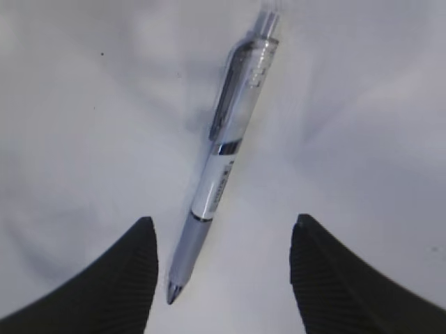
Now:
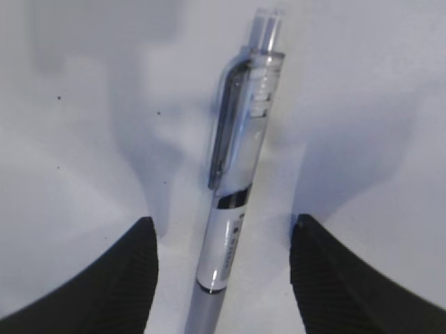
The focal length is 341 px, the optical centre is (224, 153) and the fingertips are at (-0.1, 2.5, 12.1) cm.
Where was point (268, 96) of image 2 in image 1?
[263, 71]
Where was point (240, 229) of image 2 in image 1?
[229, 173]
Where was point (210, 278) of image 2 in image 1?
[202, 209]
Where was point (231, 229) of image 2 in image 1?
[221, 172]
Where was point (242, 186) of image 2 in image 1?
[235, 139]
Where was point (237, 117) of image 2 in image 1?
[238, 85]
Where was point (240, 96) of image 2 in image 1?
[242, 68]
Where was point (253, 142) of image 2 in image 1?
[248, 105]
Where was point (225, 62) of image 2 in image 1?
[234, 43]
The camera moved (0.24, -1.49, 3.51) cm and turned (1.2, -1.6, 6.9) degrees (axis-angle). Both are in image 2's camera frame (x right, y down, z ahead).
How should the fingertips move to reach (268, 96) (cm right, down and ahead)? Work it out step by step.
Same point in image 1: (263, 71)
Lens distortion: small
Without the rotation = (263, 71) rotated by (-1.2, 1.6, -6.9) degrees = (263, 74)
Parallax in y = 74 - 96 = -22 px
Pixels from centre = 74 - 153 = -79 px
Depth = (focal length * move down - pixels from centre * move ahead) / parallax = (341 * (-1.49) - (-79) * 3.51) / (-22) = (-508.09 - (-277.29)) / (-22) = -230.8 / (-22) = 10.5 cm
Right of the camera = (x - centre x) * depth / focal length = (268 - 224) * 10.5 / 341 = 1.4 cm
Down from the camera = (y - centre y) * depth / focal length = (96 - 153) * 10.5 / 341 = -1.8 cm
Offset = (right, down, depth) - fingertips = (1.4, -1.8, 10.5) - (-0.1, 2.5, 12.1) = (1.5, -4.3, -1.6) cm
Between the fingers? no
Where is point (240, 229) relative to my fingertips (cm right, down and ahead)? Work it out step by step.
Same point in image 1: (229, 173)
Lens distortion: small
Without the rotation = (229, 173) rotated by (-1.2, 1.6, -6.9) degrees = (241, 179)
Parallax in y = 179 - 229 = -50 px
Pixels from centre = 179 - 153 = 26 px
Depth = (focal length * move down - pixels from centre * move ahead) / parallax = (341 * (-1.49) - 26 * 3.51) / (-50) = (-508.09 - 91.26) / (-50) = -599.35 / (-50) = 12.0 cm
Right of the camera = (x - centre x) * depth / focal length = (240 - 224) * 12.0 / 341 = 0.6 cm
Down from the camera = (y - centre y) * depth / focal length = (229 - 153) * 12.0 / 341 = 2.7 cm
Offset = (right, down, depth) - fingertips = (0.6, 2.7, 12.0) - (-0.1, 2.5, 12.1) = (0.7, 0.2, -0.1) cm
Between the fingers? yes
